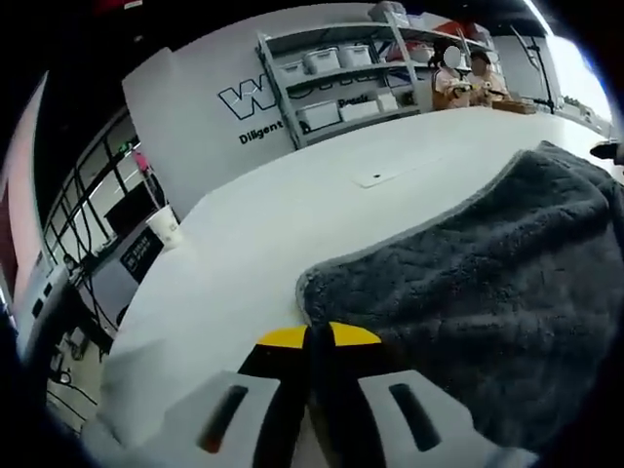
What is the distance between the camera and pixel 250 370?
0.06 meters

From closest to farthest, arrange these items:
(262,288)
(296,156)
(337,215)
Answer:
(262,288) < (337,215) < (296,156)

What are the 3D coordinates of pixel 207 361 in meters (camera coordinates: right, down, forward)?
(-0.085, 0.100, 0.123)

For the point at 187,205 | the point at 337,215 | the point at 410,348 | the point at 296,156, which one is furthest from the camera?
the point at 187,205

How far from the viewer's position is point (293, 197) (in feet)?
1.12

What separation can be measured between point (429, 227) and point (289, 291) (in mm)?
131

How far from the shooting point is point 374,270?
0.13m

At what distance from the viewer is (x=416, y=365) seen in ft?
0.23

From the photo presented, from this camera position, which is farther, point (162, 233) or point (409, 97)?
point (409, 97)

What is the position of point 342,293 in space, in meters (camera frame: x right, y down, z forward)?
(0.017, 0.037, 0.125)

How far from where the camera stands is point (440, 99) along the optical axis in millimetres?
1097

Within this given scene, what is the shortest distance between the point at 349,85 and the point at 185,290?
283.4 cm

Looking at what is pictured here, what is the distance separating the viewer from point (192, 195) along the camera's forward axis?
2.19m

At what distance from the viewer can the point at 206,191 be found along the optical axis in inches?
88.47

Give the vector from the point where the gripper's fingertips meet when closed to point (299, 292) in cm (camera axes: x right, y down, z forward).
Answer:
(-0.8, -1.1, 1.1)

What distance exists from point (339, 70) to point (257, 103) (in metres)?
1.04

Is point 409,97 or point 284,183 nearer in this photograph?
point 284,183

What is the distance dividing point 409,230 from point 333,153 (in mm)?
418

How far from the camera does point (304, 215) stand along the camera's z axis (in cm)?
26.8

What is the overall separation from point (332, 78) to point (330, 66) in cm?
67.8

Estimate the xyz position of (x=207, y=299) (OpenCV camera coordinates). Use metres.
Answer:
(-0.115, 0.070, 0.189)

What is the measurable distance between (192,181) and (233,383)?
2.64m

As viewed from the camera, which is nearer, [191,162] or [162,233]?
[162,233]

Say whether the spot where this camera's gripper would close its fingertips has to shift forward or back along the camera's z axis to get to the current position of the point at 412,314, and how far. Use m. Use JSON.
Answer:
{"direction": "back", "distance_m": 0.028}

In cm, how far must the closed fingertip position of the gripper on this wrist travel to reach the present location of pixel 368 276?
4.4

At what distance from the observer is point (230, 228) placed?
33.0 cm

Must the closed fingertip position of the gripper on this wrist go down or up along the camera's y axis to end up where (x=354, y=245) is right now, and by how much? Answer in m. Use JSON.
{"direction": "up", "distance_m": 0.040}
